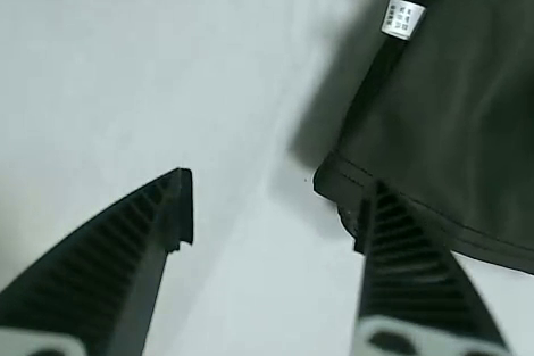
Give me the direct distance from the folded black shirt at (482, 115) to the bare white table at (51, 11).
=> 0.199 metres
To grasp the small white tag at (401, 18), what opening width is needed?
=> 0.014 metres
